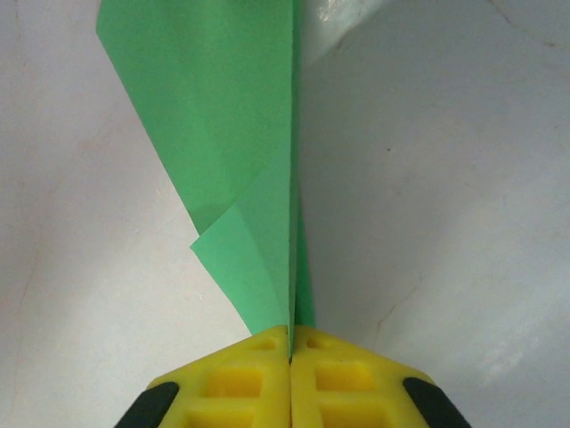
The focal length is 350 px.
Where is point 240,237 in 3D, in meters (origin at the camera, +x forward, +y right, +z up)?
(0.126, -0.016, -0.009)

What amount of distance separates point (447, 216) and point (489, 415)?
0.061 m

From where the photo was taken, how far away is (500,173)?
0.102 m

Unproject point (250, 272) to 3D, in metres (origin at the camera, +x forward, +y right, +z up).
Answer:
(0.124, -0.012, -0.021)

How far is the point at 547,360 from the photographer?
3.90 inches

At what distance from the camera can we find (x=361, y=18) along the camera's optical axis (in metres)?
0.113

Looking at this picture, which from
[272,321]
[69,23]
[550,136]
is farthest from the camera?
[69,23]

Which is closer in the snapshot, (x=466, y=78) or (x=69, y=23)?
(x=466, y=78)

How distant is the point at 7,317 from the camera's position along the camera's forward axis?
16.0 centimetres

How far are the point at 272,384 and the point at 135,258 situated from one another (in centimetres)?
9.6

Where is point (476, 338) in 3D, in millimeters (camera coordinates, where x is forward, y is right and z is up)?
(104, 57, -37)

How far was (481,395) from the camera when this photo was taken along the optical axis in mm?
104

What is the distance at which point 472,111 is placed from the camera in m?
0.104

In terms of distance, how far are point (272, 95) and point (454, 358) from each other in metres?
0.103

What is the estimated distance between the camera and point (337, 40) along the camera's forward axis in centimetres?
11.5

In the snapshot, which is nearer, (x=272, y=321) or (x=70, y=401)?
(x=272, y=321)

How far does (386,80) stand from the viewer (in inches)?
4.36

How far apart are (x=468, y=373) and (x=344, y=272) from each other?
0.155 feet

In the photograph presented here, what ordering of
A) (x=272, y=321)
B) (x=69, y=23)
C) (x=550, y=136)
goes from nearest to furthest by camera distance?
(x=550, y=136) → (x=272, y=321) → (x=69, y=23)

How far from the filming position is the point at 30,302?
156 millimetres

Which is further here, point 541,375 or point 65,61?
point 65,61

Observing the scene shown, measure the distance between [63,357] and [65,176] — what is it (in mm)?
78

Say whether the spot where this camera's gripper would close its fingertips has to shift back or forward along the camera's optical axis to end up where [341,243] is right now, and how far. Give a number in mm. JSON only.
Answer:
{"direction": "forward", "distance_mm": 22}

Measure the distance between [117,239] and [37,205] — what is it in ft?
0.149

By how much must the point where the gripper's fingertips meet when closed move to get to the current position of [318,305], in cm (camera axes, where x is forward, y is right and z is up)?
(2.4, 0.9, 0.4)

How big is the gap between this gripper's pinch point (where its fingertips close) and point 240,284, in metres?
0.038

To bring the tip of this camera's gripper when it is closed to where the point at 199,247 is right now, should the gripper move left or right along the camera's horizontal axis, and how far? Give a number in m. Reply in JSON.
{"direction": "left", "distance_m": 0.034}
